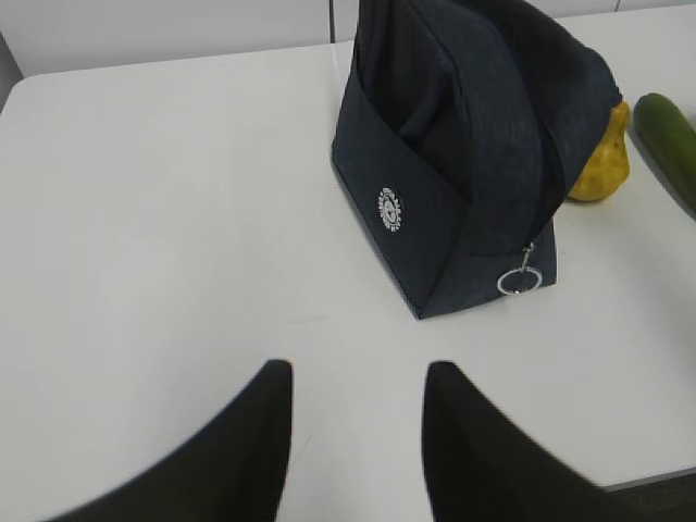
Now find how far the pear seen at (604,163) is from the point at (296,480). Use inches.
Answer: 12.2in.
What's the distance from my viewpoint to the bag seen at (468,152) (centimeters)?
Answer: 27.7cm.
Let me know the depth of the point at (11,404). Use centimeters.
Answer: 32.9cm.
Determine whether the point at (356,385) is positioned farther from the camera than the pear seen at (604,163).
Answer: No.
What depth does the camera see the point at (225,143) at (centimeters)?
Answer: 50.7cm.
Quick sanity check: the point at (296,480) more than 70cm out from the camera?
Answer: No.
